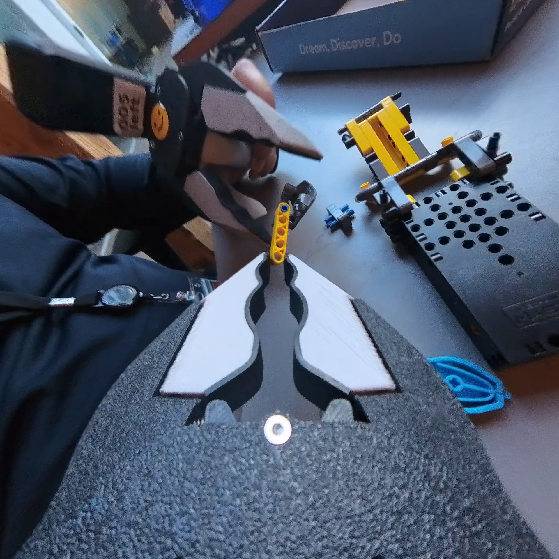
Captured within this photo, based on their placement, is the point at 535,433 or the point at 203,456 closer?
the point at 203,456

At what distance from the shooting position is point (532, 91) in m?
0.179

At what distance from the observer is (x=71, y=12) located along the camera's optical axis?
362.1cm

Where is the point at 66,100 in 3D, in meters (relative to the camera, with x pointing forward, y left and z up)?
(0.144, 0.131, 0.110)

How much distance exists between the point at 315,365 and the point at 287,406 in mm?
110

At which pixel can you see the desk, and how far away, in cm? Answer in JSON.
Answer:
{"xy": [378, 302], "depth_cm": 16.3}

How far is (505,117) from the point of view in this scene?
0.180 metres

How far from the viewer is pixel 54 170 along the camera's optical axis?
0.316 meters

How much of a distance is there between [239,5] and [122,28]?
20.294 ft

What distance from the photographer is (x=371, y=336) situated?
8.0cm

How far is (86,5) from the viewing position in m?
3.856

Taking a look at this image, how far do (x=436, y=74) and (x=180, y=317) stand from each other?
327 mm

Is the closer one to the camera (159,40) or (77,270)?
(77,270)

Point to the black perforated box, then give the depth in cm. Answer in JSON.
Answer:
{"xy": [484, 251], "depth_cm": 12.6}

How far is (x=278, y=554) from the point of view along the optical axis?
3.6 centimetres

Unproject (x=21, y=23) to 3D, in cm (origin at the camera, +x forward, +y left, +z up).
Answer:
(278.0, 305.3, 303.2)

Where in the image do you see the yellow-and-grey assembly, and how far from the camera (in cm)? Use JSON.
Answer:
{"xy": [415, 157], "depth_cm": 18.5}

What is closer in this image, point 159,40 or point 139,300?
point 139,300

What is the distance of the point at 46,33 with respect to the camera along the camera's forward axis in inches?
113.24

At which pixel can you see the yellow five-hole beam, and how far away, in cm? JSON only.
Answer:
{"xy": [280, 232], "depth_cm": 14.3}

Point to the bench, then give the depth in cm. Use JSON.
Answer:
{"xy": [373, 279], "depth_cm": 17.2}

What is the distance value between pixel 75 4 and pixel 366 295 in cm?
650.2
